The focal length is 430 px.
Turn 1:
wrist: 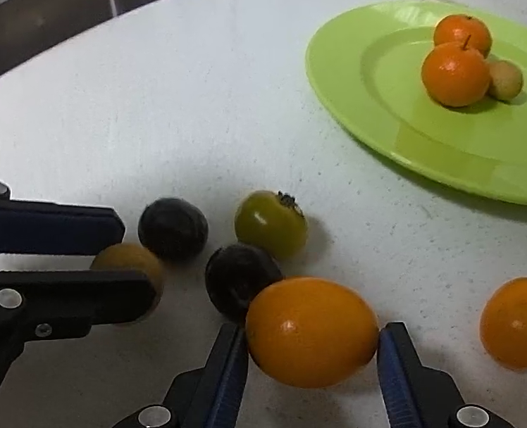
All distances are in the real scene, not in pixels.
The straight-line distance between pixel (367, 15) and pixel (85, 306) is 10.9 inches.
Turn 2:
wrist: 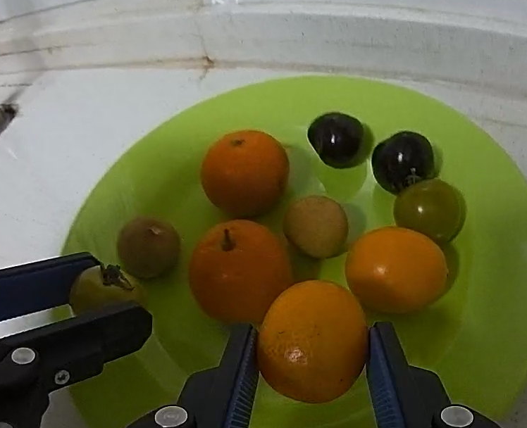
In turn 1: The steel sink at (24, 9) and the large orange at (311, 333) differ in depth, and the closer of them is the large orange.
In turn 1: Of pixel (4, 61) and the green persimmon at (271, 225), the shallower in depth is the green persimmon at (271, 225).
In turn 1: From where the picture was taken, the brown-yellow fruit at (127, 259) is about 5.5 inches away.
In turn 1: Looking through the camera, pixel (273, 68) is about 10.9 inches away.
